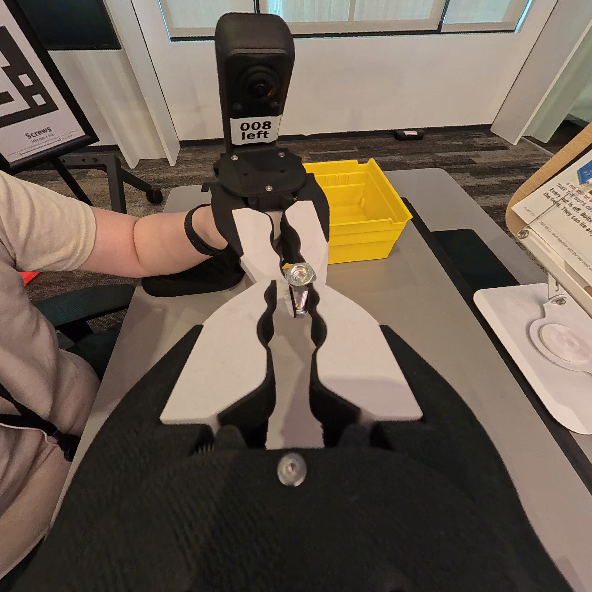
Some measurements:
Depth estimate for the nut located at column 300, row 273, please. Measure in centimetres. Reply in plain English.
The scene depth at the nut located at column 300, row 273 is 15.1 centimeters.
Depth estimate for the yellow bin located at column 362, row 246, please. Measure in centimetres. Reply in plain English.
The scene depth at the yellow bin located at column 362, row 246 is 45.2 centimeters.
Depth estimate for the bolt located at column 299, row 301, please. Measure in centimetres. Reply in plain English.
The scene depth at the bolt located at column 299, row 301 is 16.6 centimeters.
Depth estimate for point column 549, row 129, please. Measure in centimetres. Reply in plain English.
The scene depth at point column 549, row 129 is 248.8 centimeters.
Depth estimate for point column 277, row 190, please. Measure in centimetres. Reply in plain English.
The scene depth at point column 277, row 190 is 19.8 centimeters.
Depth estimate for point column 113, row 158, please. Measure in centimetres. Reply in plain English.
The scene depth at point column 113, row 158 is 132.5 centimeters.
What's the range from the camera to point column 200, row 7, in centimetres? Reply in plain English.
Point column 200, row 7 has a depth from the camera of 187.4 centimeters.
